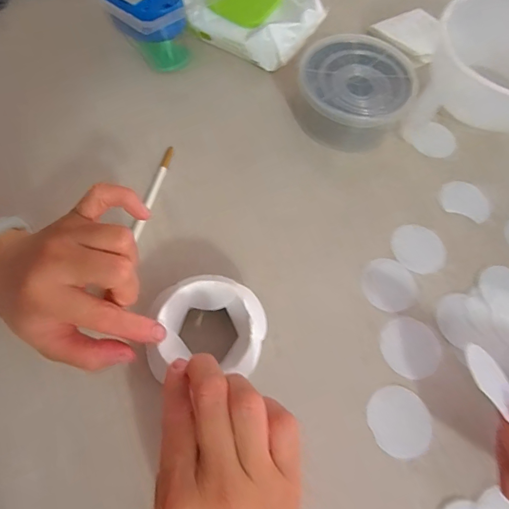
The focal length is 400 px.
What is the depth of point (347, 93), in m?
0.404
